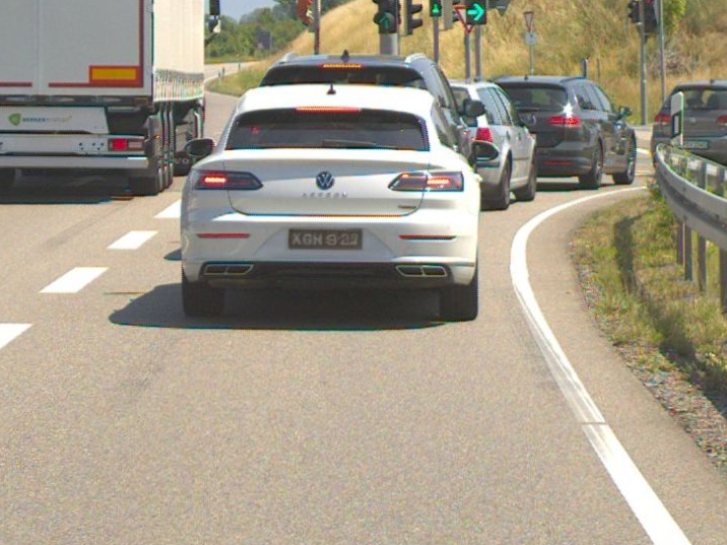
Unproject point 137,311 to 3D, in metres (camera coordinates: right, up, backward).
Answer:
(-1.42, -0.24, -21.84)

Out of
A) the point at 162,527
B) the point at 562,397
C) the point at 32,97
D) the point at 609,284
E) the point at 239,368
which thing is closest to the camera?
the point at 162,527

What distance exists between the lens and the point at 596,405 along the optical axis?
16.0 meters

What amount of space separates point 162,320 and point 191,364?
9.94 ft

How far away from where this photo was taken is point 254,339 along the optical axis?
63.9 ft

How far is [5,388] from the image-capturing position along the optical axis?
16534mm

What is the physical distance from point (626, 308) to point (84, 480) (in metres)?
9.79

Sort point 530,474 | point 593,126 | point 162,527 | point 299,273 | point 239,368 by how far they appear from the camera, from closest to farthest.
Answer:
point 162,527, point 530,474, point 239,368, point 299,273, point 593,126

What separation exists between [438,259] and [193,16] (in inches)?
753

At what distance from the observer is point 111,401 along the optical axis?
16053mm

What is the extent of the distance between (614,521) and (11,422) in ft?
13.0

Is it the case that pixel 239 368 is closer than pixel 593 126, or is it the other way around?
pixel 239 368

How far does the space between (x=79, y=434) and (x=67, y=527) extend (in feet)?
9.34

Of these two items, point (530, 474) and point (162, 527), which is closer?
point (162, 527)

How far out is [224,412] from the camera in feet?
51.2

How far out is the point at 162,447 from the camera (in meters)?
14.2

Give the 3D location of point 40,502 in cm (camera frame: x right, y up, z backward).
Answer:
(-114, -81, -1230)

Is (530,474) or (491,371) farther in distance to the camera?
(491,371)

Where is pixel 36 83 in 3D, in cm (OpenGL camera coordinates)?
(-370, 212, -3927)

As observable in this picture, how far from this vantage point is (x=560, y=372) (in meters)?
17.9

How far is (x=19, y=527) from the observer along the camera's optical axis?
38.4 feet

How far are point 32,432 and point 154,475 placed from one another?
67.1 inches

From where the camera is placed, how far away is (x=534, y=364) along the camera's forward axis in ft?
59.7
